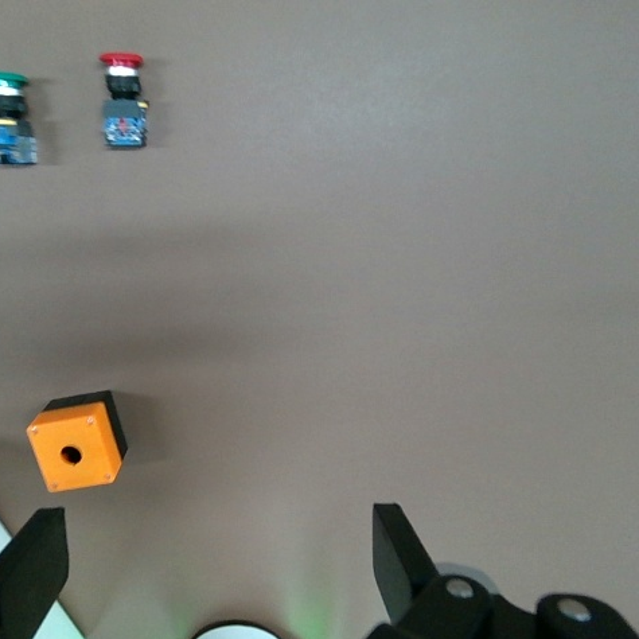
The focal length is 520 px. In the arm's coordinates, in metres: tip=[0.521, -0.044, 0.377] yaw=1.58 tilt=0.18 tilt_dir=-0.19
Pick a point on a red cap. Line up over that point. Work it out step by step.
Red cap: at (124, 59)
Going straight down, the gripper lands at: (253, 273)
Gap right in the image ~ -0.109 m
Gap up in the image ~ 0.198 m
Image right, in the arm's axes = (cos(yaw), sin(yaw)) = (cos(1.58), sin(1.58)) = (-0.009, 1.000)
Image up, in the arm's axes = (-sin(yaw), cos(yaw)) = (-1.000, -0.009)
Move = gap right * image right + gap up * image up = -0.109 * (-0.009, 1.000) + 0.198 * (-1.000, -0.009) = (-0.197, -0.111) m
New position = tip + move = (0.521, -0.044) + (-0.197, -0.111) = (0.324, -0.155) m
Length of the move = sqrt((-0.197)**2 + (-0.111)**2) = 0.226 m
Lined up before the move (within 0.02 m)? 0.226 >= 0.02, so no
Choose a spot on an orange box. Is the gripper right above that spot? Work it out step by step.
Orange box: at (77, 437)
Going straight down, the gripper lands at: (253, 273)
Gap right in the image ~ -0.177 m
Gap up in the image ~ -0.152 m
Image right, in the arm's axes = (cos(yaw), sin(yaw)) = (cos(1.58), sin(1.58)) = (-0.009, 1.000)
Image up, in the arm's axes = (-sin(yaw), cos(yaw)) = (-1.000, -0.009)
Move = gap right * image right + gap up * image up = -0.177 * (-0.009, 1.000) + (-0.152) * (-1.000, -0.009) = (0.154, -0.176) m
New position = tip + move = (0.521, -0.044) + (0.154, -0.176) = (0.675, -0.220) m
Length of the move = sqrt(0.154**2 + (-0.176)**2) = 0.234 m
Lined up (within 0.02 m)? 0.234 >= 0.02, so no
